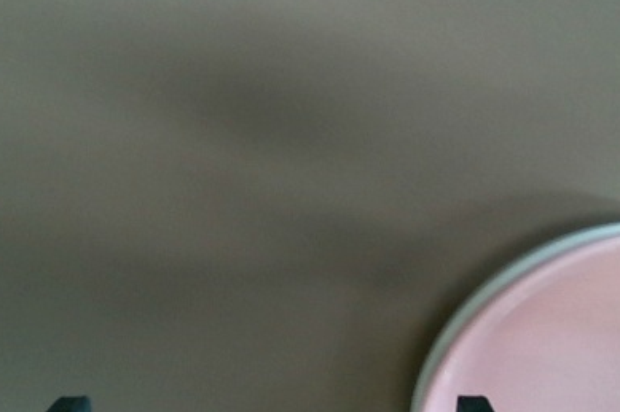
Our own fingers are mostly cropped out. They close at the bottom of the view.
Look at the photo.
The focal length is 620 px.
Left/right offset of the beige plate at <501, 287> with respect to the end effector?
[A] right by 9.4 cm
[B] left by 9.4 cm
A
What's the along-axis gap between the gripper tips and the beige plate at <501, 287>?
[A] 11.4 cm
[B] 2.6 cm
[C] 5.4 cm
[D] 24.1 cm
A
